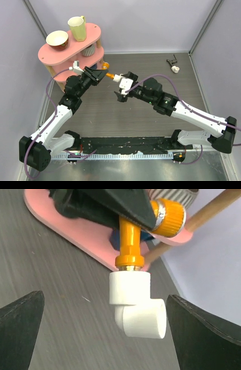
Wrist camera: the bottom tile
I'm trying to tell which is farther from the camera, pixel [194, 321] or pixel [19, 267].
The farther one is pixel [19, 267].
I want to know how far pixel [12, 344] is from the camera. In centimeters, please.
Somewhere near 10.3 cm.
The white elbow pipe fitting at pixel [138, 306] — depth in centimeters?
18.6 cm.
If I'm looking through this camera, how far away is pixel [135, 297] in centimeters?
About 18.7 cm from the camera.
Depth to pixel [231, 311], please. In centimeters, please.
The depth is 64.2 cm.
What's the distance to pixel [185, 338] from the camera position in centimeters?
That's 11.5 cm.
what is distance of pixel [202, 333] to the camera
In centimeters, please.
9.6 cm, roughly.
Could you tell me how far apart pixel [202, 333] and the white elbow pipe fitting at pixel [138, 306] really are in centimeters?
It's about 9.2 cm.
